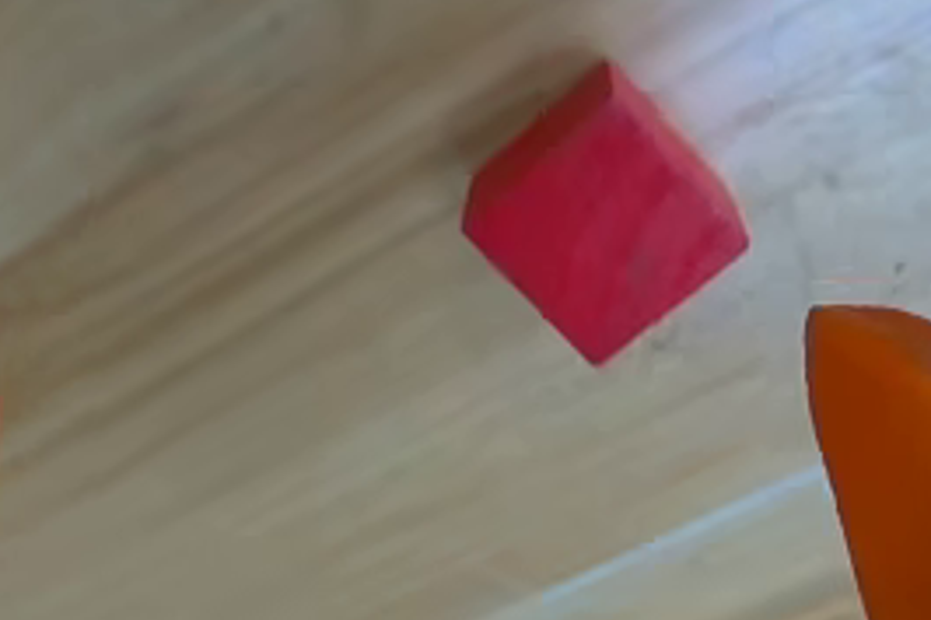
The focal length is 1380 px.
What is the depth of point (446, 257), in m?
0.317
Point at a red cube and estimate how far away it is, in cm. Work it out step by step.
Position in the image: (593, 211)
Edge pixels: (524, 289), (686, 144)
Size in pixels = sqrt((686 - 524)^2 + (289 - 144)^2) = 217 px
Actual size: about 4.2 cm
Distance = focal length * actual size / size in pixels = 1380 * 4.2 / 217 = 26.7 cm
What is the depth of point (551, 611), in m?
0.344
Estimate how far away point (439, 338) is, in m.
0.324
